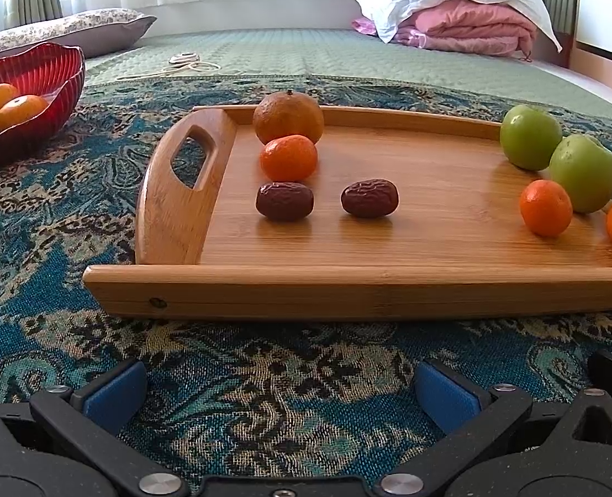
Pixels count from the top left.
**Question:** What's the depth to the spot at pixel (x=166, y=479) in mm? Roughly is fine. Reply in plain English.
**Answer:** Maybe 59mm.

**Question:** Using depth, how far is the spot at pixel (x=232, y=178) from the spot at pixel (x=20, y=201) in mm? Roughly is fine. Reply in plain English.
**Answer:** Around 167mm.

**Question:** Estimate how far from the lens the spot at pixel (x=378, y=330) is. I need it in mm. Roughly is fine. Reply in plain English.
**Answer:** It's roughly 170mm from the lens.

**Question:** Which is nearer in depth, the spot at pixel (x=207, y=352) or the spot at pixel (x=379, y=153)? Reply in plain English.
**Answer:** The spot at pixel (x=207, y=352) is closer.

